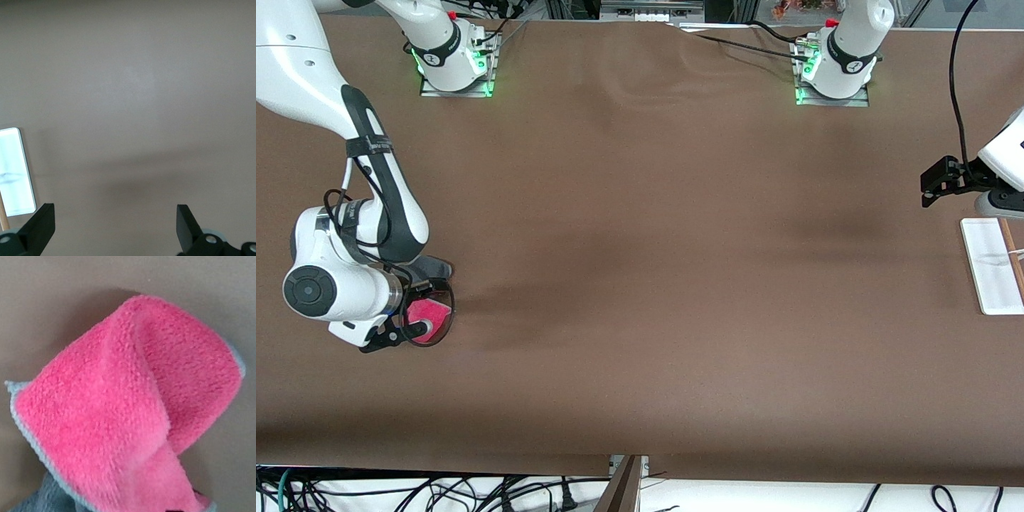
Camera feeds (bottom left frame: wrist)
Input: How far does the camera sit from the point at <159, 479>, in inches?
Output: 7.7 in
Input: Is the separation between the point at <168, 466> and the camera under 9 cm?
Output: no
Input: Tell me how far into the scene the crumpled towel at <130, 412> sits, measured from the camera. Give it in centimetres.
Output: 17.5 cm
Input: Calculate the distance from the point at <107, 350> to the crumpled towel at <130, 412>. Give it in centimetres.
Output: 3.1 cm
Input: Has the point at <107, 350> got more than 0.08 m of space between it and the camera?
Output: yes
